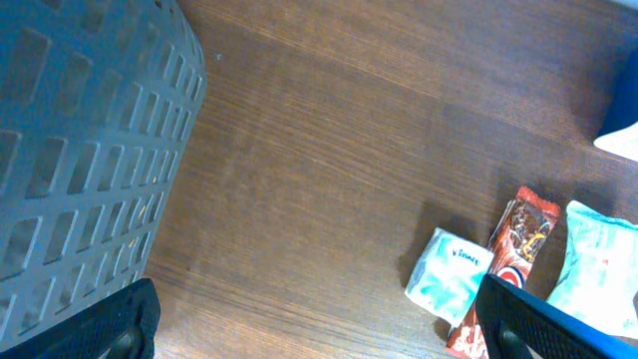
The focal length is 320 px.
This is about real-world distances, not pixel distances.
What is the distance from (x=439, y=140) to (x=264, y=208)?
0.621ft

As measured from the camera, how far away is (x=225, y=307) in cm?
32.9

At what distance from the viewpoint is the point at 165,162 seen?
26.5 cm

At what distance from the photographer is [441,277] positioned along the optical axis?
0.974 feet

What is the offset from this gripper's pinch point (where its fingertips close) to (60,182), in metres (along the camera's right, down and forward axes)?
(-0.118, -0.032, 0.051)

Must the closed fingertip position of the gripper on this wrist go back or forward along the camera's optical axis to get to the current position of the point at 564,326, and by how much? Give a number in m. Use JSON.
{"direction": "back", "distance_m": 0.029}

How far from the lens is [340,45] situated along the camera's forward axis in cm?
32.7

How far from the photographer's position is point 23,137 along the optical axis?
120 mm

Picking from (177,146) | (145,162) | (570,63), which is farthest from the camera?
(570,63)

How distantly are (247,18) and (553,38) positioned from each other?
31.1 centimetres

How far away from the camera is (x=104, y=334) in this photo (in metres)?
0.074

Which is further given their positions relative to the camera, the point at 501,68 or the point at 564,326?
the point at 501,68

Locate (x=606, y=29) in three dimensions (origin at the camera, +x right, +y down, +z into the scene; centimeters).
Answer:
(28.9, -15.2, 32.3)

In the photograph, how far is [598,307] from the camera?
0.272 m

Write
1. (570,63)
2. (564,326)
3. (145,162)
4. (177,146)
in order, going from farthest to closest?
(570,63) → (177,146) → (145,162) → (564,326)

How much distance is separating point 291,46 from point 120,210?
0.220 meters

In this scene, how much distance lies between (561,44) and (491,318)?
35.6 centimetres

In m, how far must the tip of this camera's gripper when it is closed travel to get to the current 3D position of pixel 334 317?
0.256

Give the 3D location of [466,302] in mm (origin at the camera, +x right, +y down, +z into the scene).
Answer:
(133, 111, 293)

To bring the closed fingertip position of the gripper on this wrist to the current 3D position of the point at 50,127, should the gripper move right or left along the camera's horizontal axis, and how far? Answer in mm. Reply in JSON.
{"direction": "left", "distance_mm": 109}

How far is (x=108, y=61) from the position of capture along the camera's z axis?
151 millimetres

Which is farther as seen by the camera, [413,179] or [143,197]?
[413,179]

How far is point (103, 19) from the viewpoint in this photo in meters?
0.140

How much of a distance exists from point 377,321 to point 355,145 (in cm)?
18.0

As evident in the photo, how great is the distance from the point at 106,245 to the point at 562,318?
236 mm

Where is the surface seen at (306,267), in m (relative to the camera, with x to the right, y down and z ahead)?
(-0.014, 0.088, 0.328)

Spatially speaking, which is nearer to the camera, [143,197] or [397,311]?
[143,197]
